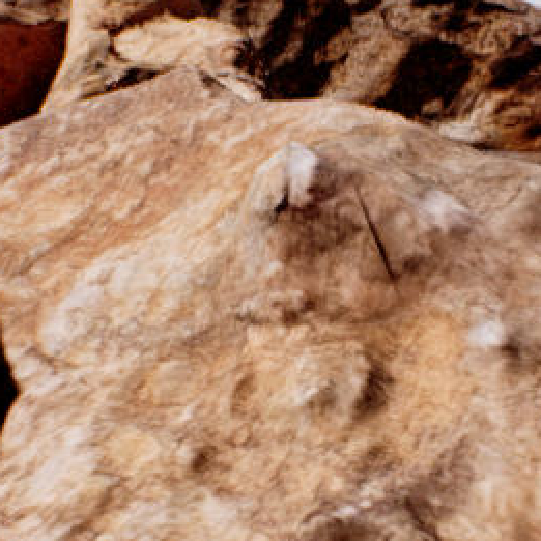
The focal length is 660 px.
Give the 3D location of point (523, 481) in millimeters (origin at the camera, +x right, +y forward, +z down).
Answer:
(3804, 9413, 3179)

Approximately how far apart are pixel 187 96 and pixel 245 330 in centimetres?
982

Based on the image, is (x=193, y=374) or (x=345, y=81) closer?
(x=193, y=374)

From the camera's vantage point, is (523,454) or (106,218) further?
(106,218)

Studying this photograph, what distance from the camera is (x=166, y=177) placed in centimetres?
1854

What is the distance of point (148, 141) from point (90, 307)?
596 cm

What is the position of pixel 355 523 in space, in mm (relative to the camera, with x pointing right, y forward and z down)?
(1193, 8901, 3528)

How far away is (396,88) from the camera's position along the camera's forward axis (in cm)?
4269

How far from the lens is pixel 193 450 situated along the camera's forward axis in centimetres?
1128

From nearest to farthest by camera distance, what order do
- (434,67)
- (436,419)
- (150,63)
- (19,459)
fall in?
(436,419) < (19,459) < (150,63) < (434,67)

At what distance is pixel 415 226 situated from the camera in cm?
1281

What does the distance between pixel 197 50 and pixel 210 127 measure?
51.9 feet

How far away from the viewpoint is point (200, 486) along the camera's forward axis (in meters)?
10.6

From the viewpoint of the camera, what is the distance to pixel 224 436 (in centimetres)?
1144

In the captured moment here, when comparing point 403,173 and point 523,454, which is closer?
point 523,454

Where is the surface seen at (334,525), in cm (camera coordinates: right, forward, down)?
(89, 881, 351)

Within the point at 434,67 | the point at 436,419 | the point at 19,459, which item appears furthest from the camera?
the point at 434,67

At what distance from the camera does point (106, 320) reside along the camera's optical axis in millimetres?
15514

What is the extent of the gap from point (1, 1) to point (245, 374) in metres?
45.0

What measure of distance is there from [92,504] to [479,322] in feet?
23.8

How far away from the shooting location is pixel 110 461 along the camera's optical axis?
37.9 feet

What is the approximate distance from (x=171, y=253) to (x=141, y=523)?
7.35 metres

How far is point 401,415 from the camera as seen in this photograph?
10.8m
